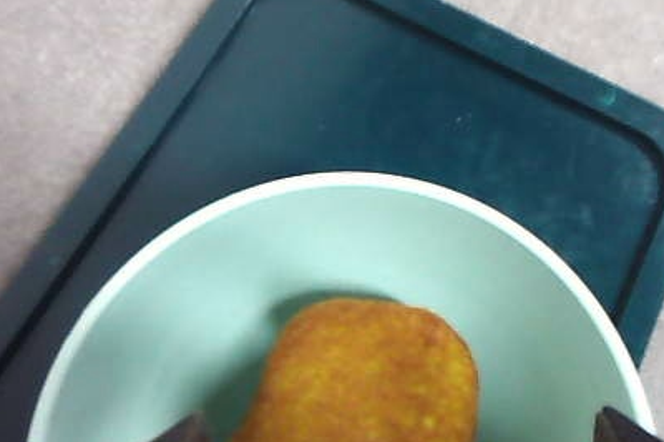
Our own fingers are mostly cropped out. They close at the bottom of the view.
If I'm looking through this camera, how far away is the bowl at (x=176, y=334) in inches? ~6.9 in
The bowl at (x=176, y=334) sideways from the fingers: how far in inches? left by 2.1 in
